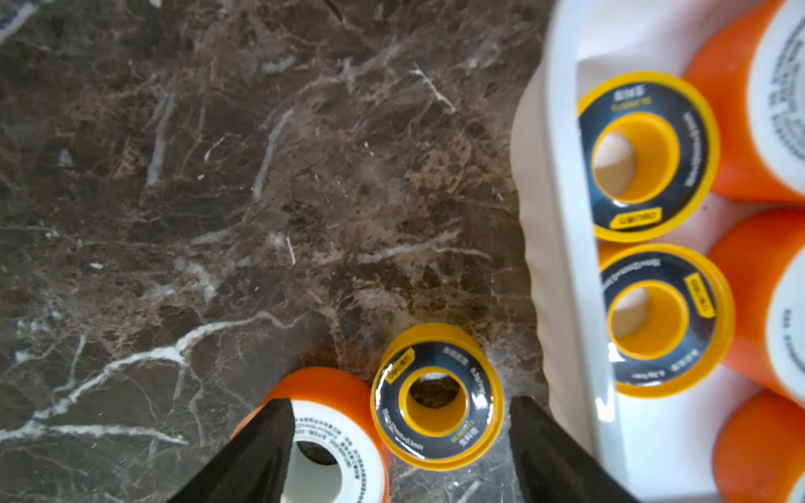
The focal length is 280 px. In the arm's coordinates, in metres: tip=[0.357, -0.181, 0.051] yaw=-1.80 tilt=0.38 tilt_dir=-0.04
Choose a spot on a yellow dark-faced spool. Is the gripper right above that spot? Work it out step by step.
Yellow dark-faced spool: at (437, 394)
Where the gripper would land: (403, 374)
Error right in the image ≈ 0.016 m
Error up in the image ≈ -0.019 m
Image right, in the arm's axes = (cos(yaw), sin(yaw)) = (cos(-1.80), sin(-1.80)) = (-0.227, -0.974)
Image up, in the arm's axes = (-sin(yaw), cos(yaw)) = (0.974, -0.227)
Move = error right × image right + error up × image up = 0.016 × (-0.227, -0.974) + (-0.019) × (0.974, -0.227) = (-0.022, -0.011) m
Target = tip + move = (0.357, -0.181) + (-0.022, -0.011) = (0.335, -0.192) m
Length of the move = √((-0.022)² + (-0.011)²) = 0.025 m
Lined up (within 0.02 m)? 0.025 ≥ 0.02, so no
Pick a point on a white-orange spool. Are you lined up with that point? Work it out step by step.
White-orange spool: at (332, 435)
Where the gripper would land: (403, 374)
Error right in the image ≈ -0.030 m
Error up in the image ≈ -0.025 m
Image right, in the arm's axes = (cos(yaw), sin(yaw)) = (cos(-1.80), sin(-1.80)) = (-0.227, -0.974)
Image up, in the arm's axes = (-sin(yaw), cos(yaw)) = (0.974, -0.227)
Move = error right × image right + error up × image up = -0.030 × (-0.227, -0.974) + (-0.025) × (0.974, -0.227) = (-0.018, 0.035) m
Target = tip + move = (0.357, -0.181) + (-0.018, 0.035) = (0.339, -0.146) m
Length of the move = √((-0.018)² + 0.035²) = 0.039 m
Lined up (within 0.02 m)? 0.039 ≥ 0.02, so no
